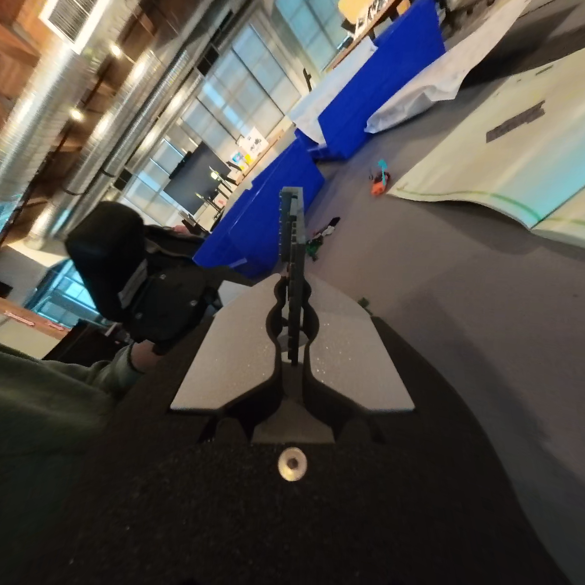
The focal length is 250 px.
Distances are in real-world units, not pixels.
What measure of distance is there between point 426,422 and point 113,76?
19.608ft

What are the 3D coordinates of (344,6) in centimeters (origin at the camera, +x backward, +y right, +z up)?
(-238.7, 50.2, 278.4)

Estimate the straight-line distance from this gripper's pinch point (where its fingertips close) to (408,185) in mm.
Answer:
233

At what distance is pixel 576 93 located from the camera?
175 millimetres

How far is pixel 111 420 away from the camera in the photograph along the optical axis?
0.061m

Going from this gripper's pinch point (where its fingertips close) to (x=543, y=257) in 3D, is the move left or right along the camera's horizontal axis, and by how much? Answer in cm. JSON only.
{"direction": "right", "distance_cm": 14.8}

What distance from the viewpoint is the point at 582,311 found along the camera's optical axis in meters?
0.119

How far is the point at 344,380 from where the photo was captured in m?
0.071

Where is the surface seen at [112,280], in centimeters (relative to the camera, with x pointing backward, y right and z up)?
(-15.5, -11.4, 0.8)

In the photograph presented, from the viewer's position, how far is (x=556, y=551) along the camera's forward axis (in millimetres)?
85

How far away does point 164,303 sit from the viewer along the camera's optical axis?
0.207 meters

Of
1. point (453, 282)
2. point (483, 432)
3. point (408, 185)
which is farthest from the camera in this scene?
point (408, 185)

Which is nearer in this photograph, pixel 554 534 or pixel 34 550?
pixel 554 534

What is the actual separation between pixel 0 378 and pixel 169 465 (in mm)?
290

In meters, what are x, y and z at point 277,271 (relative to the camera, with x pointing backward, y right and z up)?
(-0.428, -0.027, 0.036)

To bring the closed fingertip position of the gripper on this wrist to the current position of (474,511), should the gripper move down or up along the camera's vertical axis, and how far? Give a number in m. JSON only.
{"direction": "down", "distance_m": 0.047}

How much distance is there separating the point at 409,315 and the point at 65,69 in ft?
13.625

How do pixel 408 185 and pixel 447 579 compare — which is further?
pixel 408 185

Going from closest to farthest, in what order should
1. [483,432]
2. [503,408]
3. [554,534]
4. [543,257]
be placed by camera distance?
[483,432], [554,534], [503,408], [543,257]

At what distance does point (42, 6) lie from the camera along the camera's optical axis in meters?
2.689

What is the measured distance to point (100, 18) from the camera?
2.372 meters

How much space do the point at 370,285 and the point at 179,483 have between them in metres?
0.218

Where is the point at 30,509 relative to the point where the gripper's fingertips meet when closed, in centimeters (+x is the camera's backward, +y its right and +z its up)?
(-2.0, -17.5, -15.4)

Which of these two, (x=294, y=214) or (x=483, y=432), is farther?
(x=294, y=214)

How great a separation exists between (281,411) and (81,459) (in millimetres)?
167

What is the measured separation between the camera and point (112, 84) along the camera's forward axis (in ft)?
13.197

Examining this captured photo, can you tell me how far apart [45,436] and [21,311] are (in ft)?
16.538
